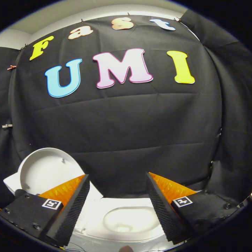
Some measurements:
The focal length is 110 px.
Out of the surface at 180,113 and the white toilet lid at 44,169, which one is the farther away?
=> Looks like the surface at 180,113.
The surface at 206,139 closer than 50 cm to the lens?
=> no
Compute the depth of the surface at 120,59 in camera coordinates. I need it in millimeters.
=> Approximately 641 mm.
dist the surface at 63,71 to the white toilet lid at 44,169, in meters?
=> About 0.749 m, straight-line.
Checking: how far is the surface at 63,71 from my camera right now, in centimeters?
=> Around 65.5 cm.
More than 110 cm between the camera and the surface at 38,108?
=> no
